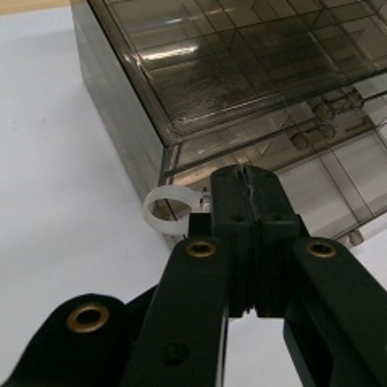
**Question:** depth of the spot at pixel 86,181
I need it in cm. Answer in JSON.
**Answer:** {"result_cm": 25.2}

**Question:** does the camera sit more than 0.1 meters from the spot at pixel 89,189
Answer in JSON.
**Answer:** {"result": true}

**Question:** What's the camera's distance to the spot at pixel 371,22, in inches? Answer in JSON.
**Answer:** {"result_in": 9.7}

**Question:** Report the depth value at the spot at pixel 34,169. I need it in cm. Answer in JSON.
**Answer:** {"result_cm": 24.9}

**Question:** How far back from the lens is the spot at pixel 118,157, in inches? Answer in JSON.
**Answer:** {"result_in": 10.4}

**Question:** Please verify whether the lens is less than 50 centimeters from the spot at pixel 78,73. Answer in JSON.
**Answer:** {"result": true}

